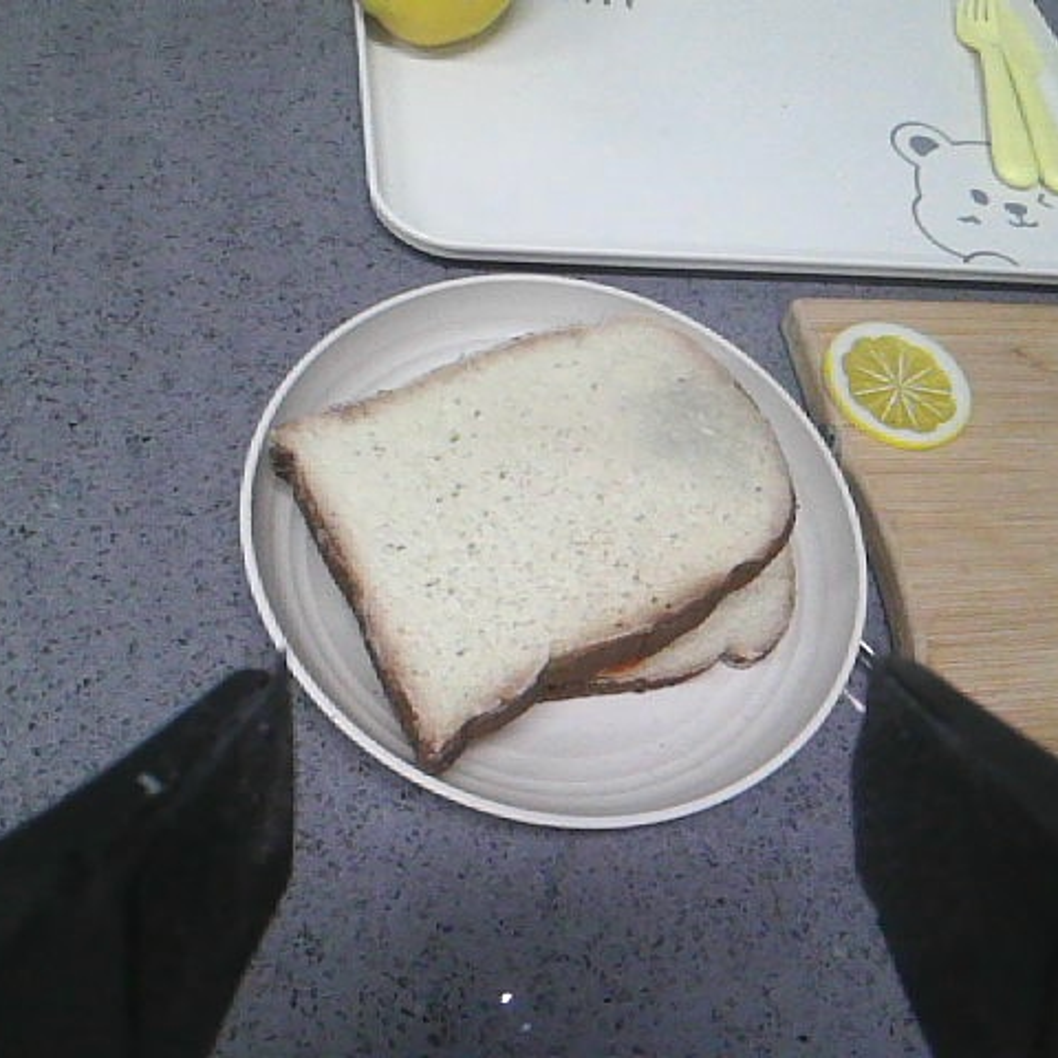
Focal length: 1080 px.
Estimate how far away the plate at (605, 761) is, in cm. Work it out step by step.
Physical size ≈ 19.5 cm
Opposite edges: (267, 407), (838, 693)
Apparent size = √((838 - 267)² + (693 - 407)²) = 639 px
Depth = focal length · physical size / apparent size = 1080 · 19.5 / 639 = 33.0 cm
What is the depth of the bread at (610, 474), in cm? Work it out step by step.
Physical size ≈ 13.7 cm
Opposite edges: (352, 601), (753, 404)
Apparent size = √((753 - 352)² + (601 - 404)²) = 447 px
Depth = focal length · physical size / apparent size = 1080 · 13.7 / 447 = 33.1 cm
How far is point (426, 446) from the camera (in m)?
0.317
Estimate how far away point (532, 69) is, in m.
0.498
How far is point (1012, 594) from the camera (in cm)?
37.3
